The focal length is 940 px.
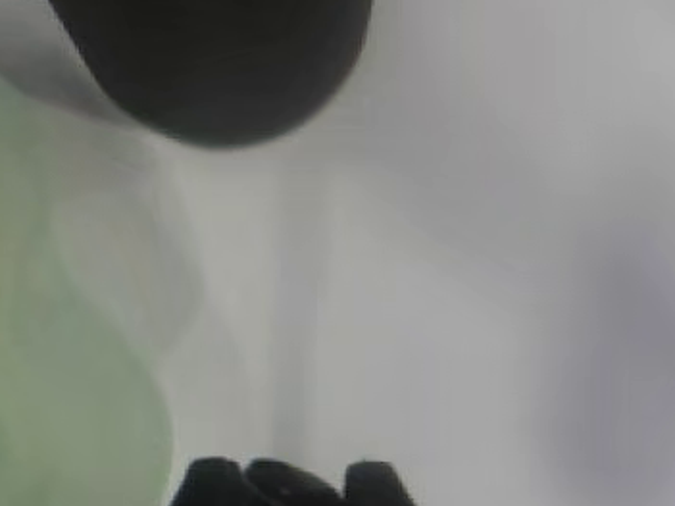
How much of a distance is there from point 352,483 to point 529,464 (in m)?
0.142

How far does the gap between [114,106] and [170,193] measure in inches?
1.10

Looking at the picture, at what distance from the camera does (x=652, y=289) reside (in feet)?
0.815

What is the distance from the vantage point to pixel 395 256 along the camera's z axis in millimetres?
246

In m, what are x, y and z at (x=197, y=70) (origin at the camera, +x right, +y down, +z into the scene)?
(-0.029, -0.037, 0.194)

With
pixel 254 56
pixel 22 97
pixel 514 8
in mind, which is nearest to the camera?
pixel 254 56

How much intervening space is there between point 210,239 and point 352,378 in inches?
2.01

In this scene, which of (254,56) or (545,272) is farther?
(545,272)

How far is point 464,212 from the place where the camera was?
0.248m

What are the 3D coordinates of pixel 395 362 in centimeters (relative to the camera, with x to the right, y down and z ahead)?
(1.5, 2.8, 24.2)

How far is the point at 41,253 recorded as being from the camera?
0.786 feet

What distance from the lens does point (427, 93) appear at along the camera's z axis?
252mm

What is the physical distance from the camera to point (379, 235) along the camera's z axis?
0.246 m

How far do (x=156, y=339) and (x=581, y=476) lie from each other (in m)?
0.112

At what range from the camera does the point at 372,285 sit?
24.4 cm

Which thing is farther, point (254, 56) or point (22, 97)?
point (22, 97)

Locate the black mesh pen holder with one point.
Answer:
[218,8]

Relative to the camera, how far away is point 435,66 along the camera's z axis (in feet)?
0.830
